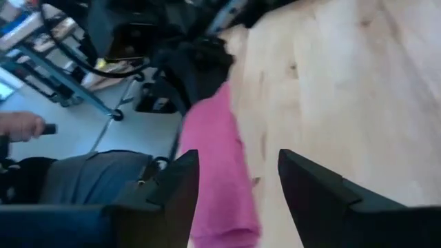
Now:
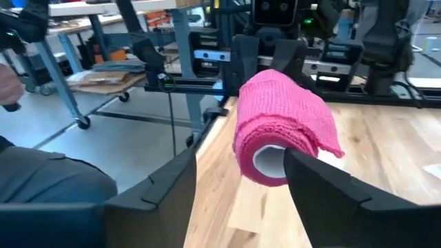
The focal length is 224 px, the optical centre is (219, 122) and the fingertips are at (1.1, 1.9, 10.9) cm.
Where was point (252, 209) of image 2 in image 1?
[253, 151]
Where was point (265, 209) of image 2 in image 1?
[266, 148]
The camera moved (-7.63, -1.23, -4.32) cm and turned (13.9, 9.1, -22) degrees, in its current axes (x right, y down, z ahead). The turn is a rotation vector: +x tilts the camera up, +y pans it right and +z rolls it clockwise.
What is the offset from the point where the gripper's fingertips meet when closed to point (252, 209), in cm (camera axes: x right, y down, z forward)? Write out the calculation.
Match in image 1: (253, 151)
Lens distortion: small
Corrected for the turn = (253, 151) rotated by (-13.9, -9.1, 22) degrees = (194, 212)
Shift in x = 194 − 252 = -58 px
Pixels from centre = 194 − 219 = -25 px
Depth = (focal length × move right − pixels from centre × move ahead) ÷ shift = (224 × (-7.63) − (-25) × (-4.32)) ÷ (-58) = (-1709.12 − 108) ÷ (-58) = -1817.12 ÷ (-58) = 31.3 cm
Right of the camera = (x − centre x) × depth ÷ focal length = (252 − 219) × 31.3 ÷ 224 = 4.6 cm
Down from the camera = (y − centre y) × depth ÷ focal length = (209 − 122) × 31.3 ÷ 224 = 12.2 cm
Offset = (right, down, depth) − fingertips = (4.6, 12.2, 31.3) − (1.1, 1.9, 10.9) = (3.5, 10.3, 20.4) cm
If I closed now, would that point be between the fingertips? no
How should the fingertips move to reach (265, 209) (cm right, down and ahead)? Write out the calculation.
Match in image 1: (266, 148)
Lens distortion: small
Corrected for the turn = (266, 148) rotated by (-13.9, -9.1, 22) degrees = (208, 214)
Shift in x = 208 − 265 = -57 px
Pixels from centre = 208 − 219 = -11 px
Depth = (focal length × move right − pixels from centre × move ahead) ÷ shift = (224 × (-7.63) − (-11) × (-4.32)) ÷ (-57) = (-1709.12 − 47.52) ÷ (-57) = -1756.64 ÷ (-57) = 30.8 cm
Right of the camera = (x − centre x) × depth ÷ focal length = (265 − 219) × 30.8 ÷ 224 = 6.3 cm
Down from the camera = (y − centre y) × depth ÷ focal length = (209 − 122) × 30.8 ÷ 224 = 12.0 cm
Offset = (right, down, depth) − fingertips = (6.3, 12.0, 30.8) − (1.1, 1.9, 10.9) = (5.2, 10.1, 19.9) cm
If I closed now, would that point be between the fingertips? no
